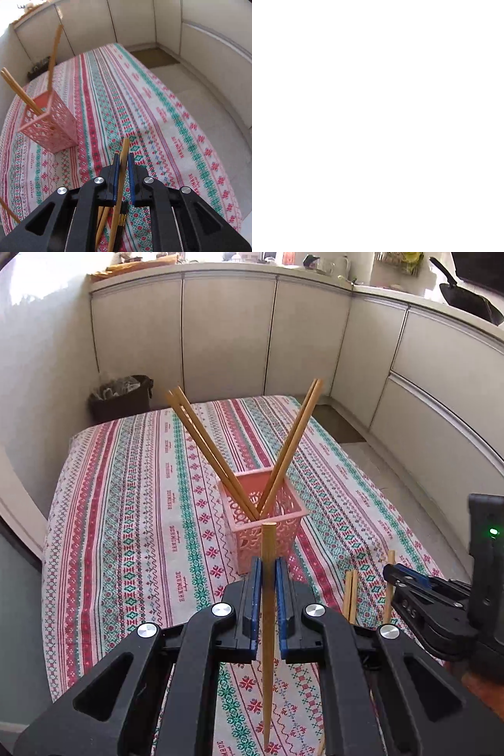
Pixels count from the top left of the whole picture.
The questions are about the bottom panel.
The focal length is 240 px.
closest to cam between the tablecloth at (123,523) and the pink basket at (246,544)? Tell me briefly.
The pink basket is the nearer one.

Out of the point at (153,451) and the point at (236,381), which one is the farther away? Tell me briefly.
Farther: the point at (236,381)

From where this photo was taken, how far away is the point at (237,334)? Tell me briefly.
The point at (237,334) sits about 89 cm away.

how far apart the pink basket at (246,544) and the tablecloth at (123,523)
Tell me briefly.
I get 21 cm.

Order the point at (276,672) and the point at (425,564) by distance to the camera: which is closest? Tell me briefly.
The closer one is the point at (276,672).

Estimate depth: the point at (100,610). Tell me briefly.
Depth: 24 cm.

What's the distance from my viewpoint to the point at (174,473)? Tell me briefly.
Estimated at 41 cm.

